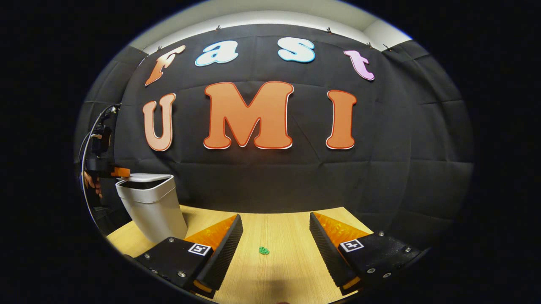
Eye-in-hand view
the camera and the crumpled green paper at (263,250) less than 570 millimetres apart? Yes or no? yes
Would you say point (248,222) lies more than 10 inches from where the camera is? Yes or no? yes
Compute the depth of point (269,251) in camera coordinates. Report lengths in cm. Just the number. 35.8
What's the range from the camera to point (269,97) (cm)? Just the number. 50.0
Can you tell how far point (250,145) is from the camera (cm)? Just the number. 53.6
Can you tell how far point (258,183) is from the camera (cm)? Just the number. 58.2
